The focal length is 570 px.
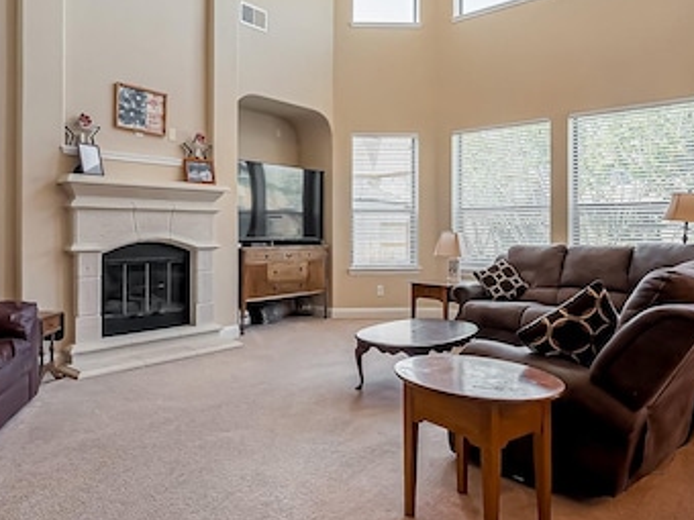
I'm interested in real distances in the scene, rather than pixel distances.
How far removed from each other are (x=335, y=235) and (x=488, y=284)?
226cm

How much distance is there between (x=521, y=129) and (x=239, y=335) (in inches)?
155

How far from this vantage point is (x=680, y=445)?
3.06 meters

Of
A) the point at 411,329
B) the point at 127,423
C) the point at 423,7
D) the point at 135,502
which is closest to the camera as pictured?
the point at 135,502

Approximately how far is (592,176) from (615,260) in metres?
1.26

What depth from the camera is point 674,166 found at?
18.9ft

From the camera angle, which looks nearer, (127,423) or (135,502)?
(135,502)

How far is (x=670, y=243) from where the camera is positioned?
5.40m

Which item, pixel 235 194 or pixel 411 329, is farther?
pixel 235 194

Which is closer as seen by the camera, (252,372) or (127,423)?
(127,423)

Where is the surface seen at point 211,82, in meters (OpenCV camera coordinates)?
(-1.37, -1.77, 5.49)

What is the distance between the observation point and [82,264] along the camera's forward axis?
4.49m

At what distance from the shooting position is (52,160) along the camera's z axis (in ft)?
14.1

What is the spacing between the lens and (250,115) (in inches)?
269

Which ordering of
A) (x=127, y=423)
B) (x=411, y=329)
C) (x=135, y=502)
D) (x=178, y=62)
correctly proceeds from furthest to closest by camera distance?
(x=178, y=62) > (x=411, y=329) > (x=127, y=423) > (x=135, y=502)

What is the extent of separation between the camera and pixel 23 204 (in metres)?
4.14

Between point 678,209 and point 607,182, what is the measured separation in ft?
4.01

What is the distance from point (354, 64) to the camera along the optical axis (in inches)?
279

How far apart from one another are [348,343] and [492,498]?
144 inches

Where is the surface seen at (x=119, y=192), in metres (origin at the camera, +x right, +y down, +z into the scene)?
(-1.95, -0.58, 4.66)

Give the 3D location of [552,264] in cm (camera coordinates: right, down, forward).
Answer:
(191, 2, 562)

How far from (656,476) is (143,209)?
4.08 metres

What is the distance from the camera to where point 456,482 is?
2610mm
